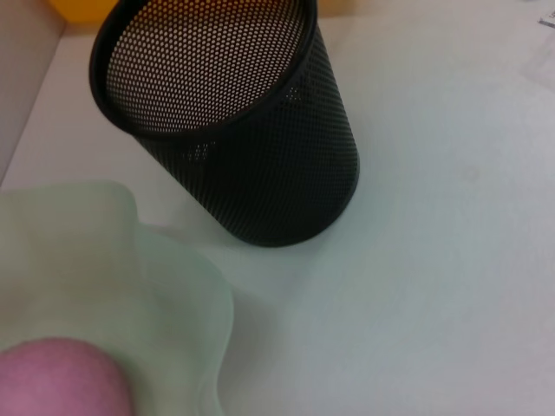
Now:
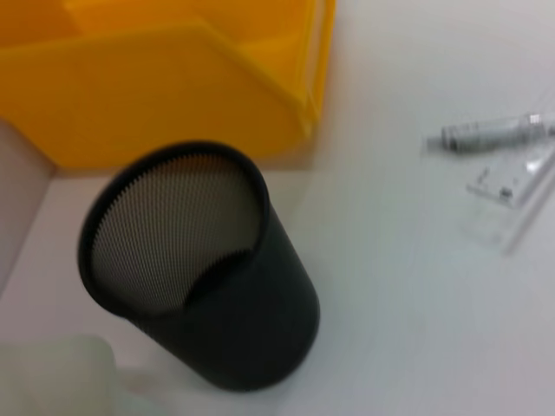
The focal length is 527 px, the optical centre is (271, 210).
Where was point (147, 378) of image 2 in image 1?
[173, 234]
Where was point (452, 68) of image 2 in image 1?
out of view
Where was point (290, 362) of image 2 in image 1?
[326, 216]
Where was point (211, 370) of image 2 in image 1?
[241, 217]
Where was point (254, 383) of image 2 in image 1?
[286, 236]
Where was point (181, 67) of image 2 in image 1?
out of view
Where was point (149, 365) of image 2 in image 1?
[175, 222]
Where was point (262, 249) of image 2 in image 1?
[303, 62]
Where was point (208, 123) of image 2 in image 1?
out of view
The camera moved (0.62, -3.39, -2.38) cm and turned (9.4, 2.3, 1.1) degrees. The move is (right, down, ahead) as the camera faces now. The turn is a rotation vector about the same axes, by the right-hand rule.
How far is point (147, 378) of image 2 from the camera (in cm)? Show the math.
Same point in image 1: (173, 234)
Lens distortion: small
With the camera's turn undone = (173, 234) rotated by (-9.4, -2.3, -1.1) degrees = (150, 325)
Disparity in y = 325 − 378 = -53 px
Pixels from centre = 325 − 210 = 115 px
Depth = (focal length × move down − pixels from centre × move ahead) / disparity = (527 × (-3.39) − 115 × (-2.38)) / (-53) = (-1786.53 − (-273.7)) / (-53) = -1512.83 / (-53) = 28.5 cm
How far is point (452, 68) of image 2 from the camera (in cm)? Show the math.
Same point in image 1: out of view, so can't triangulate
Estimated depth ≈ 34.8 cm
